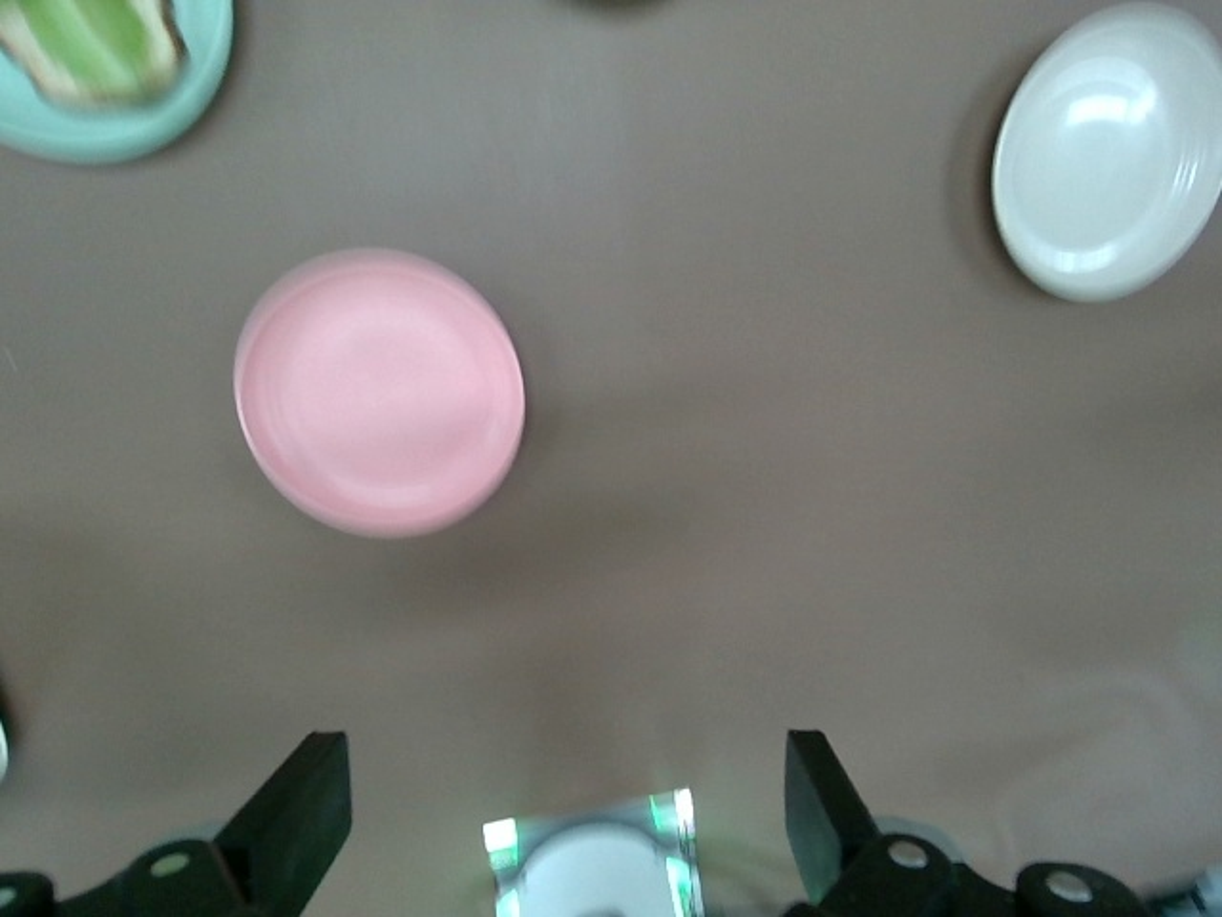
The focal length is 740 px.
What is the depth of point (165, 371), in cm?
52.2
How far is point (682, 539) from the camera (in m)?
0.621
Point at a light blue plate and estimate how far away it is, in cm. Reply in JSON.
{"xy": [41, 128], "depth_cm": 45.7}
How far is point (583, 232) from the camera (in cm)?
53.7
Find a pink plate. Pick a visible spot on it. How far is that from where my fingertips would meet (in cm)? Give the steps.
Where the fingertips would meet: at (570, 746), depth: about 16.4 cm
Pink plate: at (379, 396), depth: about 54.6 cm
Forward = object depth - fingertip depth = 54.6 - 16.4 = 38.2 cm
Right of the fingertips: about -16.5 cm
Down from the fingertips: about -11.4 cm
Distance = sqrt(forward^2 + right^2 + down^2) = sqrt(38.2^2 + (-16.5)^2 + (-11.4)^2) = 43.1 cm
